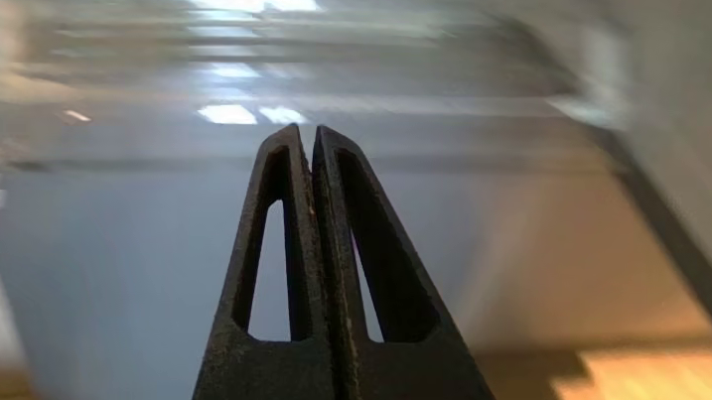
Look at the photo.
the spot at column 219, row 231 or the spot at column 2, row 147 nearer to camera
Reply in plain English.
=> The closer one is the spot at column 2, row 147.
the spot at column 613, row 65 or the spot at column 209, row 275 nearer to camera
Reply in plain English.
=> The closer one is the spot at column 613, row 65.
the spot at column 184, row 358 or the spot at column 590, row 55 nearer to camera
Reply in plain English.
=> The closer one is the spot at column 590, row 55.
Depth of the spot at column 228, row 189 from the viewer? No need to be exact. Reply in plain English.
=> I'd say 0.67 meters.
